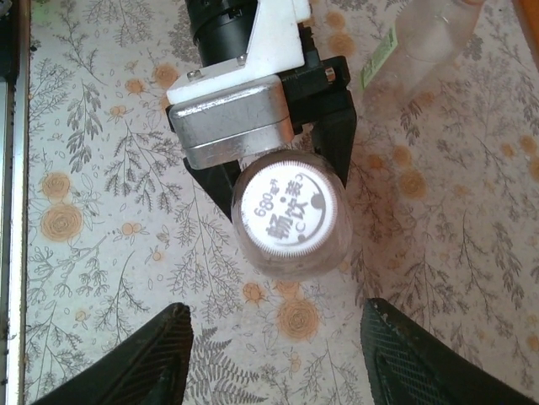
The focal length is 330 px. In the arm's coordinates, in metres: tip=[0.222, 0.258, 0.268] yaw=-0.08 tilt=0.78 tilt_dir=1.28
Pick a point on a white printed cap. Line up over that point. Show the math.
White printed cap: at (289, 211)
Going straight down, the gripper lands at: (226, 306)
Offset right in the image ≈ 0.002 m
Offset up in the image ≈ 0.028 m
Image right, in the arm's axes = (cos(yaw), sin(yaw)) = (cos(-0.08), sin(-0.08)) = (0.997, -0.080)
Image up, in the arm's axes = (-sin(yaw), cos(yaw)) = (0.080, 0.997)
Move = offset right × image right + offset up × image up = 0.002 × (0.997, -0.080) + 0.028 × (0.080, 0.997) = (0.004, 0.028) m
Goal = tip + move = (0.222, 0.258) + (0.004, 0.028) = (0.226, 0.286) m
Distance to move = √(0.004² + 0.028²) = 0.028 m
Lined up already (within 0.02 m)? 0.028 ≥ 0.02, so no
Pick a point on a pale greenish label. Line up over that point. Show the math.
Pale greenish label: at (379, 61)
Going straight down, the gripper lands at: (226, 306)
Offset right in the image ≈ 0.153 m
Offset up in the image ≈ 0.250 m
Image right, in the arm's axes = (cos(yaw), sin(yaw)) = (cos(-0.08), sin(-0.08)) = (0.997, -0.080)
Image up, in the arm's axes = (-sin(yaw), cos(yaw)) = (0.080, 0.997)
Move = offset right × image right + offset up × image up = 0.153 × (0.997, -0.080) + 0.250 × (0.080, 0.997) = (0.173, 0.237) m
Goal = tip + move = (0.222, 0.258) + (0.173, 0.237) = (0.395, 0.495) m
Distance to move = √(0.173² + 0.237²) = 0.293 m
Lined up already (within 0.02 m)? 0.293 ≥ 0.02, so no
